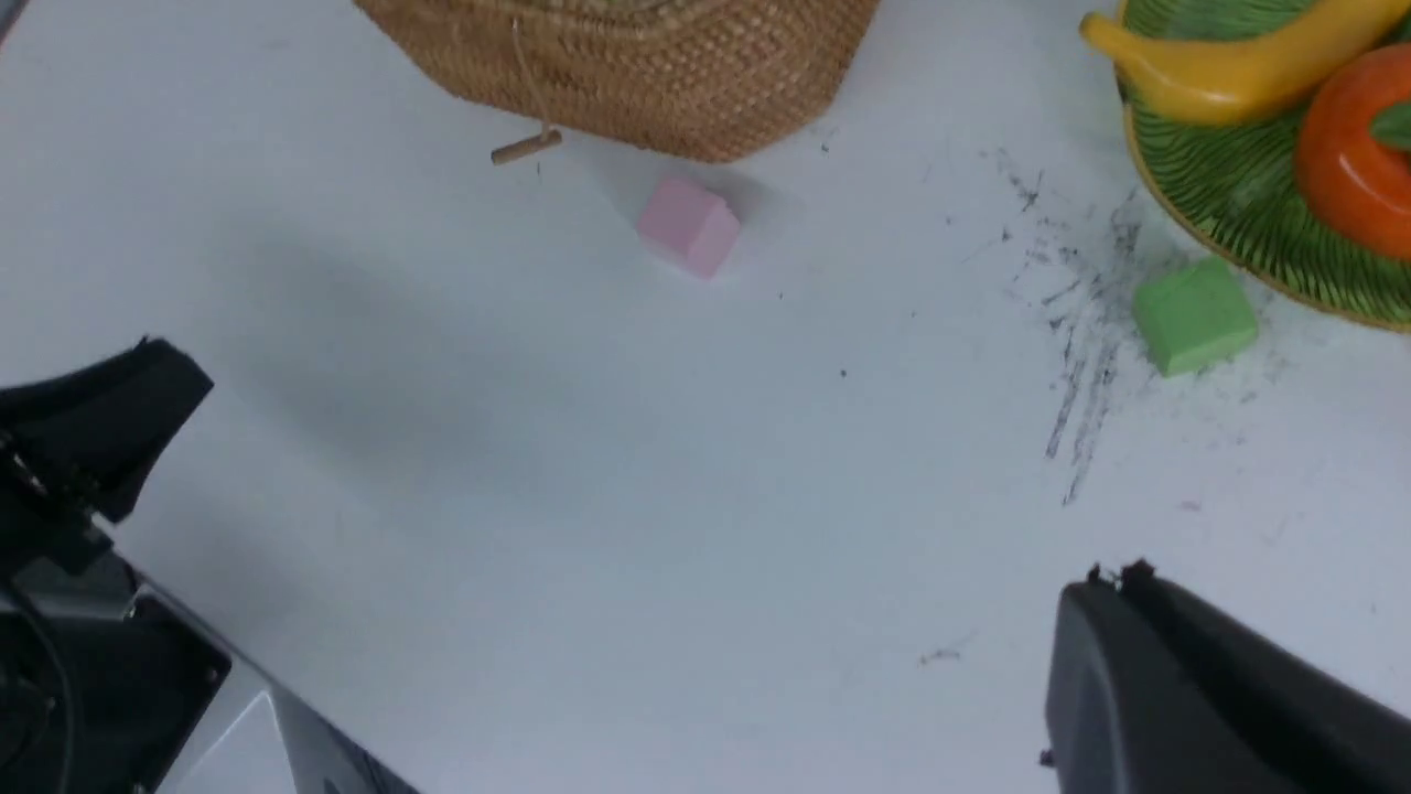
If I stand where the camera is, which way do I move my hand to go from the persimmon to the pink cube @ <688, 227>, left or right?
left
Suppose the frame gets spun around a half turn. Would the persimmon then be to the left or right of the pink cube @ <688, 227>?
left
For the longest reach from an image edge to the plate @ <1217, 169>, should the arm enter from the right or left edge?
left
